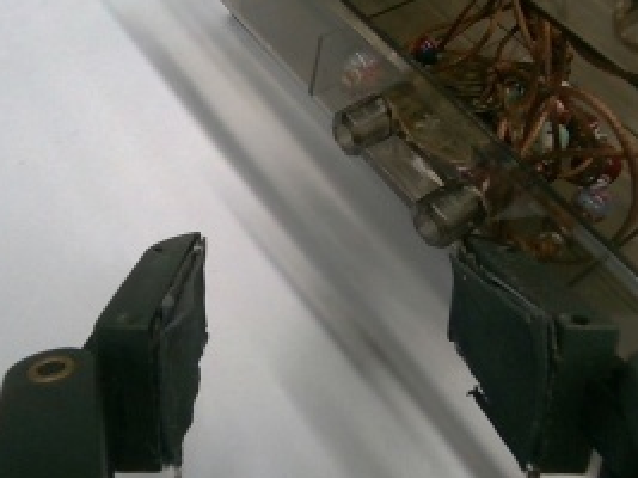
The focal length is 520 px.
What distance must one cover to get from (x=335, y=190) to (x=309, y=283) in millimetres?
34

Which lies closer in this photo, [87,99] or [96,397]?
[96,397]

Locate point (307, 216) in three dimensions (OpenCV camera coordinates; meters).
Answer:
(-0.004, -0.007, 0.160)

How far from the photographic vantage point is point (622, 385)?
0.224 ft

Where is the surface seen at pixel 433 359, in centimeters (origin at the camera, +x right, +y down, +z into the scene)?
(3.1, 3.3, 14.2)

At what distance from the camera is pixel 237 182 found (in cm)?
16.3

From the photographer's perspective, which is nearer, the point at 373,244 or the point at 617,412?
the point at 617,412

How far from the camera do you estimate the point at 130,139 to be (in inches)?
6.53

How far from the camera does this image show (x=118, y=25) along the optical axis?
0.191 metres

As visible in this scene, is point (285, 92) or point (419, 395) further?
point (285, 92)

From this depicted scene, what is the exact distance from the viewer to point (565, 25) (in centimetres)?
9.6

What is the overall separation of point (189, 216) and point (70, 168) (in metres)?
0.042

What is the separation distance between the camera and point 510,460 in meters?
0.132

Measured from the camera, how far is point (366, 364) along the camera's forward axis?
14.0 centimetres

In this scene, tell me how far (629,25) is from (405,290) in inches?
3.43

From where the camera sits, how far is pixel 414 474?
128 millimetres
